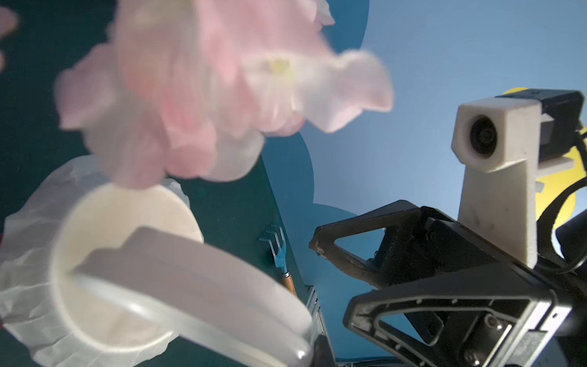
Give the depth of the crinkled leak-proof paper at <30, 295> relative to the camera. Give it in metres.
approx. 0.113 metres
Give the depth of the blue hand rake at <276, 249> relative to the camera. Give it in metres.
approx. 0.606 metres
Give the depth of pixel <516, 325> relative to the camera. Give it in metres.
approx. 0.113 metres
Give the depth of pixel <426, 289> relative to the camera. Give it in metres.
approx. 0.121 metres
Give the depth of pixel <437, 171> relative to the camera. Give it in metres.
approx. 0.545 metres
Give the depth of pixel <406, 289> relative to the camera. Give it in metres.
approx. 0.123 metres
